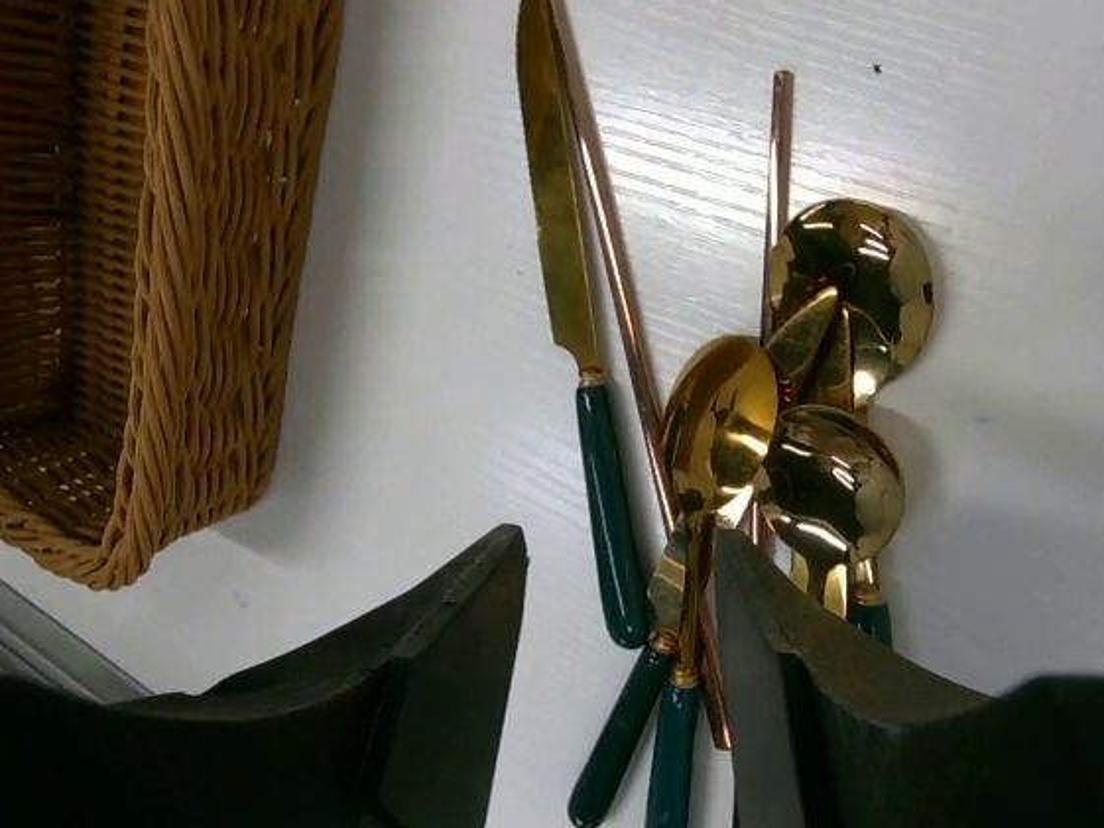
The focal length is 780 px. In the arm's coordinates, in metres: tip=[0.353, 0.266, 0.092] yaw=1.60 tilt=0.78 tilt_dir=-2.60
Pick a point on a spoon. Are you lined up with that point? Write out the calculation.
Spoon: at (829, 480)
Where the gripper would land, going straight down: (734, 470)
Error right in the picture ~ 0.029 m
Error up in the picture ~ 0.004 m
Picture right, in the arm's axes = (cos(yaw), sin(yaw)) = (cos(1.60), sin(1.60)) = (-0.029, 1.000)
Picture up, in the arm's axes = (-sin(yaw), cos(yaw)) = (-1.000, -0.029)
Move = error right * picture right + error up * picture up = 0.029 * (-0.029, 1.000) + 0.004 * (-1.000, -0.029) = (-0.005, 0.029) m
Target = tip + move = (0.353, 0.266) + (-0.005, 0.029) = (0.348, 0.295) m
Distance to move = sqrt((-0.005)**2 + 0.029**2) = 0.029 m
Lined up (within 0.02 m)? 0.029 >= 0.02, so no
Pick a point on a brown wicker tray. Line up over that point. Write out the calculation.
Brown wicker tray: at (164, 101)
Where the gripper would land, going straight down: (734, 470)
Error right in the picture ~ -0.135 m
Error up in the picture ~ 0.094 m
Picture right, in the arm's axes = (cos(yaw), sin(yaw)) = (cos(1.60), sin(1.60)) = (-0.029, 1.000)
Picture up, in the arm's axes = (-sin(yaw), cos(yaw)) = (-1.000, -0.029)
Move = error right * picture right + error up * picture up = -0.135 * (-0.029, 1.000) + 0.094 * (-1.000, -0.029) = (-0.090, -0.138) m
Target = tip + move = (0.353, 0.266) + (-0.090, -0.138) = (0.263, 0.128) m
Distance to move = sqrt((-0.090)**2 + (-0.138)**2) = 0.165 m
Already lined up (within 0.02 m)? 0.165 >= 0.02, so no
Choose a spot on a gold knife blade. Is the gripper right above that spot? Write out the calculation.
Gold knife blade: at (540, 71)
Where the gripper would land, going straight down: (734, 470)
Error right in the picture ~ -0.061 m
Error up in the picture ~ 0.107 m
Picture right, in the arm's axes = (cos(yaw), sin(yaw)) = (cos(1.60), sin(1.60)) = (-0.029, 1.000)
Picture up, in the arm's axes = (-sin(yaw), cos(yaw)) = (-1.000, -0.029)
Move = error right * picture right + error up * picture up = -0.061 * (-0.029, 1.000) + 0.107 * (-1.000, -0.029) = (-0.105, -0.064) m
Target = tip + move = (0.353, 0.266) + (-0.105, -0.064) = (0.248, 0.202) m
Distance to move = sqrt((-0.105)**2 + (-0.064)**2) = 0.123 m
Lined up (within 0.02 m)? 0.123 >= 0.02, so no
